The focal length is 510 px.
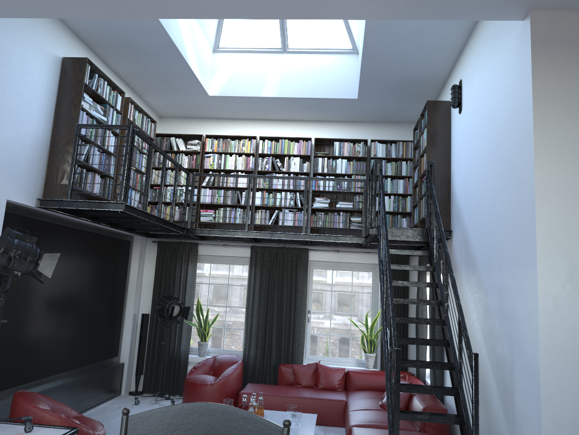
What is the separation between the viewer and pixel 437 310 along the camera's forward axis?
20.6 ft

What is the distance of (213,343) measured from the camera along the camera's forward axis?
324 inches

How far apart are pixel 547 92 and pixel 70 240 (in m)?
5.40

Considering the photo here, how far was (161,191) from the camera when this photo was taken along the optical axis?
6.39 meters

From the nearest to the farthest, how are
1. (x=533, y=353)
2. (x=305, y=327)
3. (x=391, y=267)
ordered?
(x=533, y=353), (x=391, y=267), (x=305, y=327)

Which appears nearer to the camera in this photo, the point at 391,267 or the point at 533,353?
the point at 533,353

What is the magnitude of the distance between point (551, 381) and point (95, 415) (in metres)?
5.55

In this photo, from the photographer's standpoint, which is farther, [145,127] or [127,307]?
[127,307]

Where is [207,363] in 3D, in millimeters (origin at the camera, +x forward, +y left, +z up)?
(7673, 1226, -2177)

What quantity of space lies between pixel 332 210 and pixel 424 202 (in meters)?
1.98

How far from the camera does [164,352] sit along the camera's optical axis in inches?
294

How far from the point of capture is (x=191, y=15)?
3.96 m

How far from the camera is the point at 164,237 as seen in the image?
27.4ft

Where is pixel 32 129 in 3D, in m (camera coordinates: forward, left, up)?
(5.17, 2.64, 0.90)

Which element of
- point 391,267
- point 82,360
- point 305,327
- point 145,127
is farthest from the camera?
point 305,327

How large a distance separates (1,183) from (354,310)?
5322 millimetres

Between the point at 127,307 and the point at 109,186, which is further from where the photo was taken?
the point at 127,307

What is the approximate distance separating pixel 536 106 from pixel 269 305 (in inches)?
210

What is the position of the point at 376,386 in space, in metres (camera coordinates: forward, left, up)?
(7.33, -1.24, -2.41)

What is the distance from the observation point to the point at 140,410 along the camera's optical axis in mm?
7002

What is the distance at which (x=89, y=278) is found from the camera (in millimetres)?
6800

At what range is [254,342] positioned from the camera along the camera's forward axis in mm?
7921

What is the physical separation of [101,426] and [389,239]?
3.51 meters
